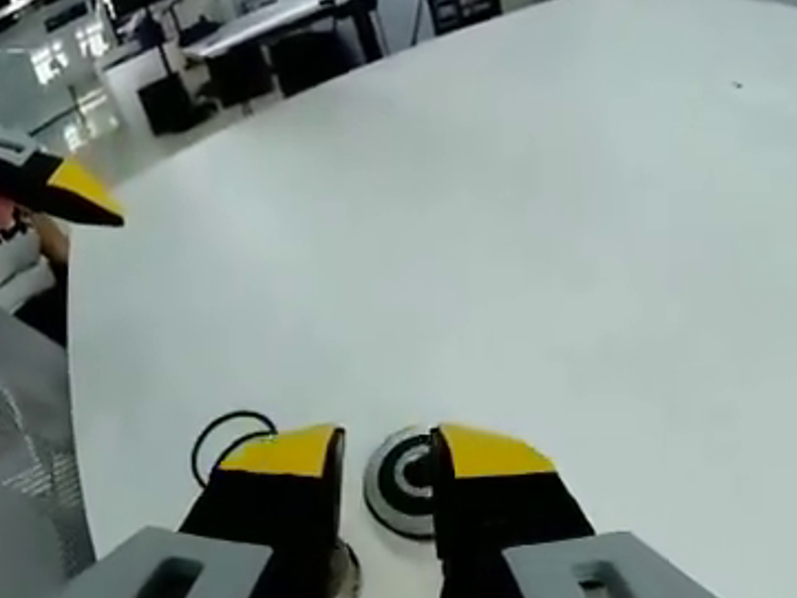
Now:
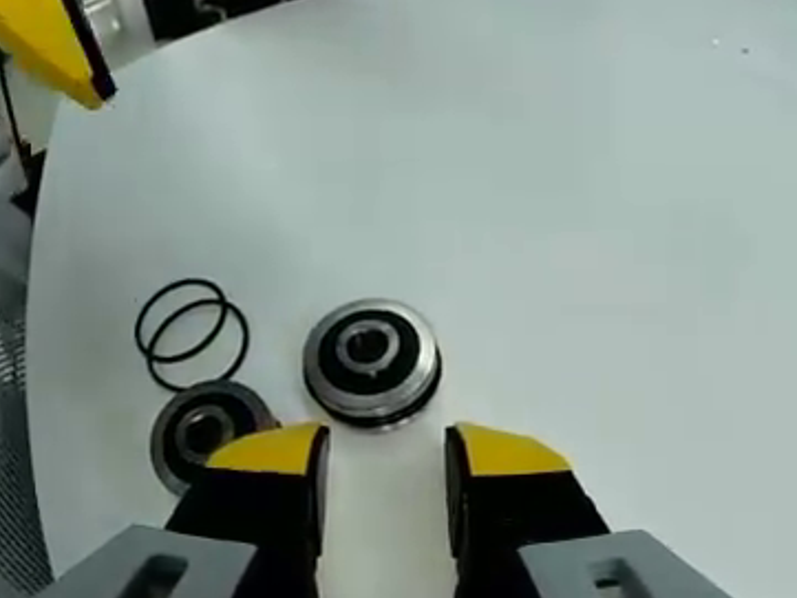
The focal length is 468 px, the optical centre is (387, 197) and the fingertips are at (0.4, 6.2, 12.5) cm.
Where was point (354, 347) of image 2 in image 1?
[410, 473]
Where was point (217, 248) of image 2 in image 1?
[254, 360]
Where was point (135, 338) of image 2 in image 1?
[193, 473]
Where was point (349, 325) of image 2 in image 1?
[404, 452]
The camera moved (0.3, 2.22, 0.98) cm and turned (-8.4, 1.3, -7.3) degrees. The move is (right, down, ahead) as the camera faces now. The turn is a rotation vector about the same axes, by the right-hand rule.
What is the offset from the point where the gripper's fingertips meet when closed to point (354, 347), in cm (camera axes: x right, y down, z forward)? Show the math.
Match in image 1: (410, 473)
Lens distortion: too large to triangulate
Depth ≈ 13.8 cm
Right of the camera ≈ -1.0 cm
Down from the camera ≈ 4.6 cm
Offset = (right, down, depth) − fingertips = (-1.0, 4.6, 13.8) − (0.4, 6.2, 12.5) = (-1.4, -1.6, 1.3) cm
Would the fingertips close on that exact spot? maybe
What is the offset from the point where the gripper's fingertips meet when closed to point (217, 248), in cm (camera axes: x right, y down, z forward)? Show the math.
Match in image 1: (254, 360)
Lens distortion: too large to triangulate
Depth ≈ 21.0 cm
Right of the camera ≈ -8.0 cm
Down from the camera ≈ 2.4 cm
Offset = (right, down, depth) − fingertips = (-8.0, 2.4, 21.0) − (0.4, 6.2, 12.5) = (-8.4, -3.8, 8.5) cm
Would the fingertips close on that exact spot? no
